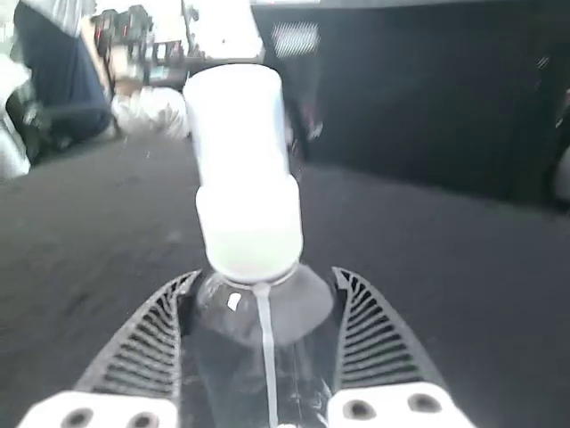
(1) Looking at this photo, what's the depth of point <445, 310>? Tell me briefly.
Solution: Point <445, 310> is at a depth of 25.7 centimeters.
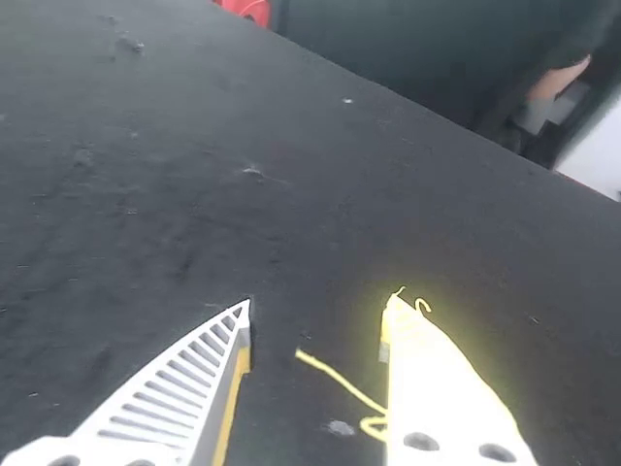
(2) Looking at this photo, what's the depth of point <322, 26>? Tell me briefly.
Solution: Point <322, 26> is at a depth of 74.7 centimeters.
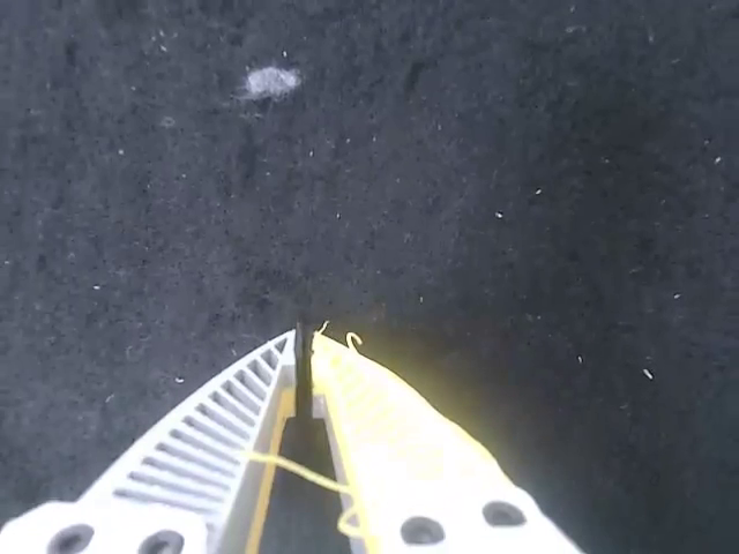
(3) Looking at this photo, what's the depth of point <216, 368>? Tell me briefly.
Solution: Point <216, 368> is at a depth of 13.3 centimeters.
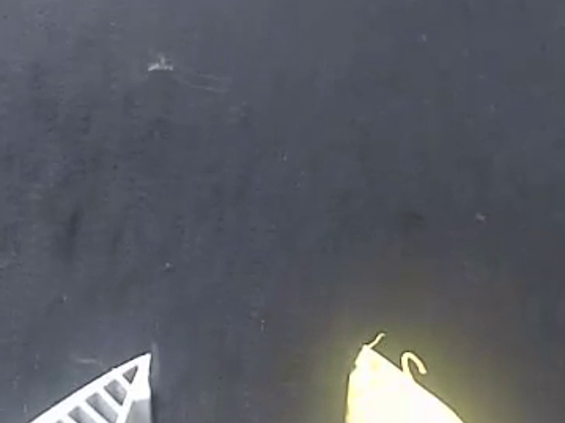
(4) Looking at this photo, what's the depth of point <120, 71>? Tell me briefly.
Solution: Point <120, 71> is at a depth of 34.3 centimeters.
